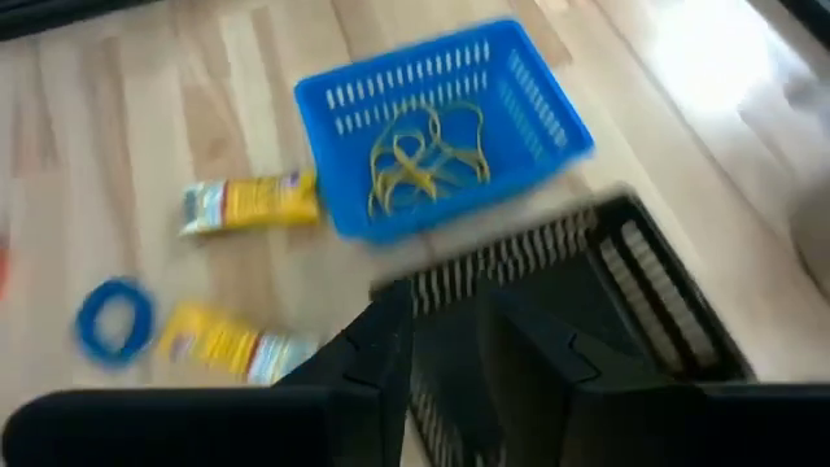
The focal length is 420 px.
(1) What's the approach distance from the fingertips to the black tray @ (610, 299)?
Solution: approx. 13.0 centimeters
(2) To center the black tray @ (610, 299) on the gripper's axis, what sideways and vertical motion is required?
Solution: right: 11.0 centimeters and down: 7.4 centimeters
